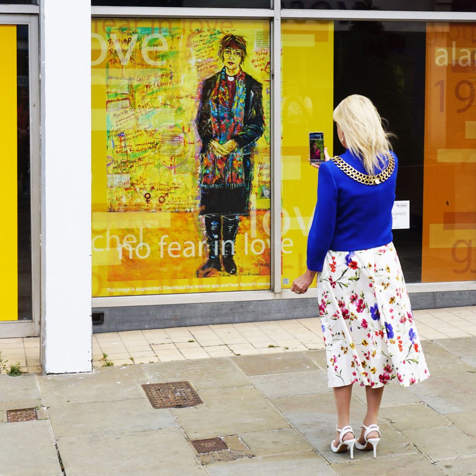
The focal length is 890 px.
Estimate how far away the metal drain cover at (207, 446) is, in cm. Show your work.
Edge pixels: (193, 447), (226, 444)
Physical size ≈ 18.4 cm
Size in the image = sqrt((226 - 193)^2 + (447 - 444)^2) = 33 px
Depth = focal length * physical size / size in the image = 890 * 18.4 / 33 = 496.2 cm
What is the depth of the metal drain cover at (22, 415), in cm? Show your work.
Edge pixels: (6, 417), (37, 413)
Physical size ≈ 19.1 cm
Size in the image = sqrt((37 - 6)^2 + (417 - 413)^2) = 31 px
Depth = focal length * physical size / size in the image = 890 * 19.1 / 31 = 548.4 cm
